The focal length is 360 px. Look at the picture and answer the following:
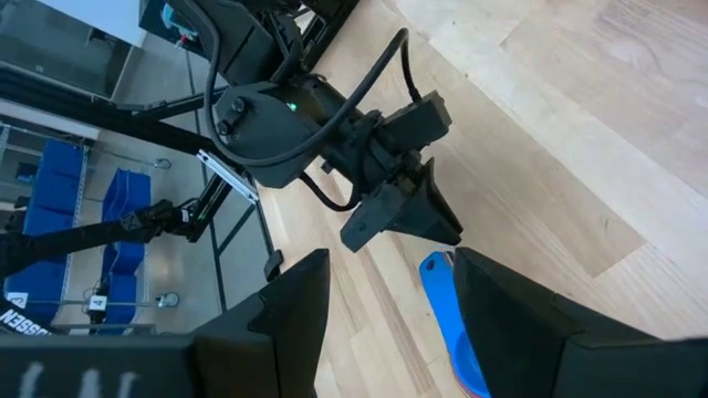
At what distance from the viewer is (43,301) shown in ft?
8.214

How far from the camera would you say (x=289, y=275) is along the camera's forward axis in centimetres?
8.4

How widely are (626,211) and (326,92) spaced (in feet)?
0.880

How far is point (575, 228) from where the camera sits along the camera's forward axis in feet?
1.021

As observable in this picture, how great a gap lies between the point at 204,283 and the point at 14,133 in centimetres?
263.7

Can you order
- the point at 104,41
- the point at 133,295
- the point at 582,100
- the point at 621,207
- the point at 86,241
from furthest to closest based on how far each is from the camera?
the point at 104,41, the point at 133,295, the point at 86,241, the point at 582,100, the point at 621,207

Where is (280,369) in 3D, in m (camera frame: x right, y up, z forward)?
(-0.013, -0.029, 0.061)

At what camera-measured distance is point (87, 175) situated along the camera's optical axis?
362.7 cm

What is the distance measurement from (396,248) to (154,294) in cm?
344.5

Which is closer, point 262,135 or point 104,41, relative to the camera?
point 262,135

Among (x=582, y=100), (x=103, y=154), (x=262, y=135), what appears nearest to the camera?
(x=262, y=135)

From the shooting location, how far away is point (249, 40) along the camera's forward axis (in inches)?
11.66

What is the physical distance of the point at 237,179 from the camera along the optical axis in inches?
28.92

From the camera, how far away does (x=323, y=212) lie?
22.25 inches

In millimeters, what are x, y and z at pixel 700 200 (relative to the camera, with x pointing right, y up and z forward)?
(252, 1, 258)

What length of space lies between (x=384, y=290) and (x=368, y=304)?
0.103 feet

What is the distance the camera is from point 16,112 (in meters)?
3.545

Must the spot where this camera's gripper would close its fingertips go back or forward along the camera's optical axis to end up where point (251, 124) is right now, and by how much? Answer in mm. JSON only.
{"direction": "forward", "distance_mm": 147}

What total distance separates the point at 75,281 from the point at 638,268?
3.866 m

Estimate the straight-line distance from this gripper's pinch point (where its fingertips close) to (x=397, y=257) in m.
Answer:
0.341

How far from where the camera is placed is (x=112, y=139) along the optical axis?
403.6 centimetres

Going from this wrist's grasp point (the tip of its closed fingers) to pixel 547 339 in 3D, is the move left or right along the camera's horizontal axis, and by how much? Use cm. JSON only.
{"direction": "right", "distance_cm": 2.3}

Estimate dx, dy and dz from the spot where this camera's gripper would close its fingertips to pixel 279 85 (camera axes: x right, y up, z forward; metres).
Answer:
(-0.069, 0.109, 0.167)

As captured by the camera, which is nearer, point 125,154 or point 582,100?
point 582,100

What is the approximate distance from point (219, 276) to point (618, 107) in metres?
2.671

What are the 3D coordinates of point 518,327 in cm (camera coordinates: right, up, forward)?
(3.2, -2.5, 7.0)

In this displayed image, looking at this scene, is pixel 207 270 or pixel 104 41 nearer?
pixel 207 270
